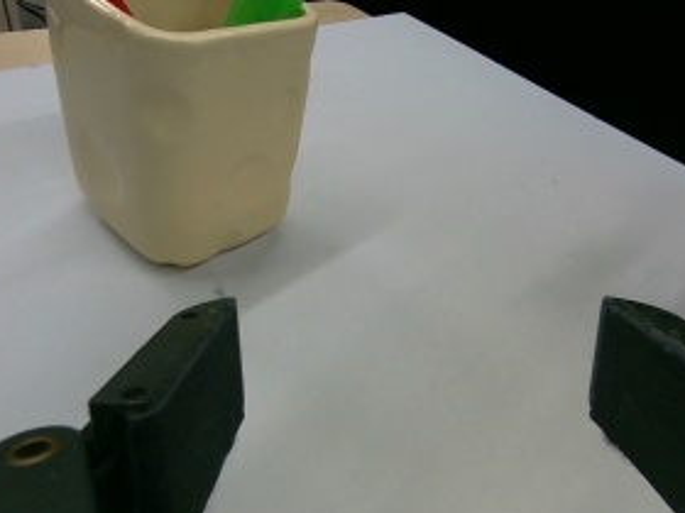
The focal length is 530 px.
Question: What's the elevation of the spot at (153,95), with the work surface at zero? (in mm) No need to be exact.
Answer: 92

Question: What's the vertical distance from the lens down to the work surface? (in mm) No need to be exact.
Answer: 188

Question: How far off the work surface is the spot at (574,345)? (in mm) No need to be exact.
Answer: 0

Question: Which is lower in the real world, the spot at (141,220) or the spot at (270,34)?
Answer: spot at (141,220)

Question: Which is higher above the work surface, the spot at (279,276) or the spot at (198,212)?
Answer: spot at (198,212)

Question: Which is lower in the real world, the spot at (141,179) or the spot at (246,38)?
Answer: spot at (141,179)

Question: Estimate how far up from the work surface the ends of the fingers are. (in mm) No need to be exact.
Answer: 107

